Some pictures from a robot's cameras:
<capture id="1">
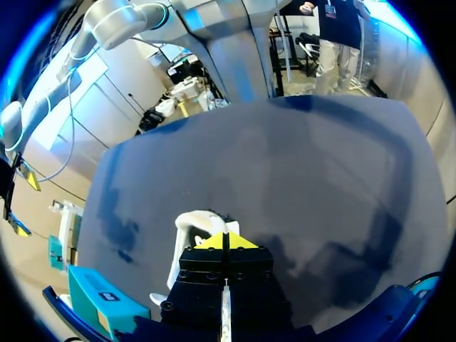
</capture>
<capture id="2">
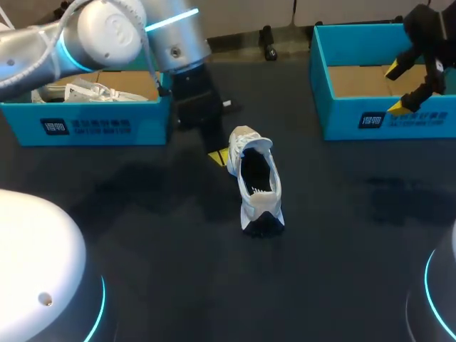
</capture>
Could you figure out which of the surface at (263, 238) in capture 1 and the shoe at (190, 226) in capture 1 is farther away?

The surface at (263, 238) in capture 1

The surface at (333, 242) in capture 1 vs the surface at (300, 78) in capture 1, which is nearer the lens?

The surface at (333, 242) in capture 1

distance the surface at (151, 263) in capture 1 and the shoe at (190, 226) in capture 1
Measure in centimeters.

22.5 cm

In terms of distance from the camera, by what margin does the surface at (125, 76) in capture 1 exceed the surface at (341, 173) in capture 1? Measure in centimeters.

133.6 cm

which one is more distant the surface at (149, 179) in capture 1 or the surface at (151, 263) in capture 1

The surface at (149, 179) in capture 1

